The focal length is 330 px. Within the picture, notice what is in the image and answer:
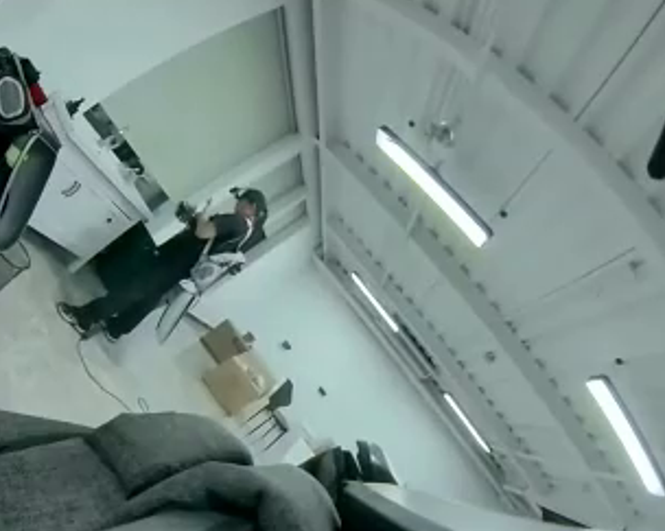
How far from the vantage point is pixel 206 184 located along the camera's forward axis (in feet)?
10.821

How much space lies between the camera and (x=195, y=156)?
9.589 ft

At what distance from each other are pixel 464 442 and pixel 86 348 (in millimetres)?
4497

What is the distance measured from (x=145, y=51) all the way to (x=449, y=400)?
4.850m

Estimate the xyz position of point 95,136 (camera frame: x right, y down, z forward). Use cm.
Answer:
(-153.3, -91.2, 189.4)

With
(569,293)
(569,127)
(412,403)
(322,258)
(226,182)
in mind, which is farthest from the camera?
(322,258)

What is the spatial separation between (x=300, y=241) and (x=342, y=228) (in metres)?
0.659

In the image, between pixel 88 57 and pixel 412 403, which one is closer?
pixel 88 57

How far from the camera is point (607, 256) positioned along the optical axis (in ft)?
5.322

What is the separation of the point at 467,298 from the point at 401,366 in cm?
181.2

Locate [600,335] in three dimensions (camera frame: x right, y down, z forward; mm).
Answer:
(1846, 404, 1896)

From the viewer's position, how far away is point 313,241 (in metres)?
5.017

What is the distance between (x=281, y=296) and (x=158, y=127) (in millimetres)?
2871

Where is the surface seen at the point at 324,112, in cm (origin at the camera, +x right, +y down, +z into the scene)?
(-6.7, -148.8, 316.9)

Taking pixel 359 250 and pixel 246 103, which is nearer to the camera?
pixel 246 103

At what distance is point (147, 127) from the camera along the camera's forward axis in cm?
234.5

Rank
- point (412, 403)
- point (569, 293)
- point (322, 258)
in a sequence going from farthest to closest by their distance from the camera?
point (322, 258), point (412, 403), point (569, 293)

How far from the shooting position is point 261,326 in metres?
4.593

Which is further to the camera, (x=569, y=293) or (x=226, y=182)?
(x=226, y=182)

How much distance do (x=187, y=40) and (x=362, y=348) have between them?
12.756 ft

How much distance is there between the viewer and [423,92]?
218.4 centimetres

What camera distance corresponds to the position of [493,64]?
1.541 metres

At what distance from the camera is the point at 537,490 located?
3.275 meters
